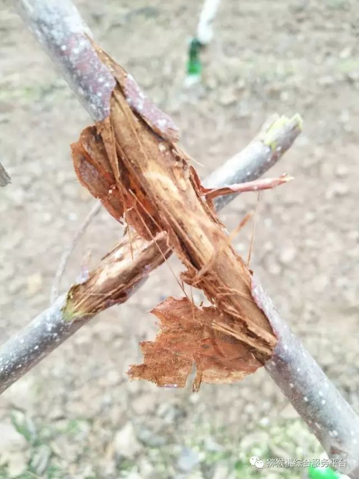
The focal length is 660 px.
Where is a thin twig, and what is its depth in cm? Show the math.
Location: (71, 249)
Endpoints: (50, 305), (96, 201)
Size in the image = √((96 - 50)² + (305 - 201)²) = 114 px
True size ≈ 6.0 cm
Depth = focal length · true size / size in the image = 660 · 6.0 / 114 = 34.7 cm
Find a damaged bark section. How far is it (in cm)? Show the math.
Location: (168, 205)
Endpoints: (99, 50), (269, 355)
Size in the image = √((269 - 99)² + (355 - 50)²) = 349 px
True size ≈ 12.9 cm
Depth = focal length · true size / size in the image = 660 · 12.9 / 349 = 24.4 cm
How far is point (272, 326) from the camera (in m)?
0.26
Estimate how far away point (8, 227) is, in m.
0.53
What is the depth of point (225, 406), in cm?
40.6
